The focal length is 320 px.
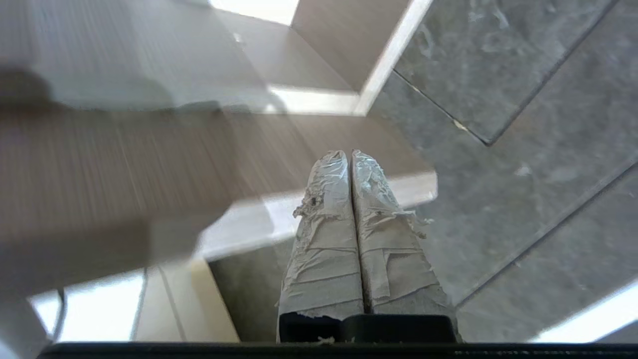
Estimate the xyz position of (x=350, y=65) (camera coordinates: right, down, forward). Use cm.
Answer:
(2.5, -9.7, 27.2)

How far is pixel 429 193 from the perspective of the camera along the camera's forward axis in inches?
9.96

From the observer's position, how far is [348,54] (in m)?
0.274

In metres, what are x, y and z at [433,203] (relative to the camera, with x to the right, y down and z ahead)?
(0.123, 0.026, 0.353)

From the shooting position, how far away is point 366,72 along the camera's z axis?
0.853 ft

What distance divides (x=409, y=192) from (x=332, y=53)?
14.4 centimetres

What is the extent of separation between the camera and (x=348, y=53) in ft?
0.898

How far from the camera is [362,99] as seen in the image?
27.1cm

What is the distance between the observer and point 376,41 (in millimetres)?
251

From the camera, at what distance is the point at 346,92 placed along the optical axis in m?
0.263

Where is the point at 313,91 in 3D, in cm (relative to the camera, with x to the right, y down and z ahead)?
(-0.6, -6.8, 24.8)

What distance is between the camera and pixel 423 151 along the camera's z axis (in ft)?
1.158

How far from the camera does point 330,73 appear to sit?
0.916 ft
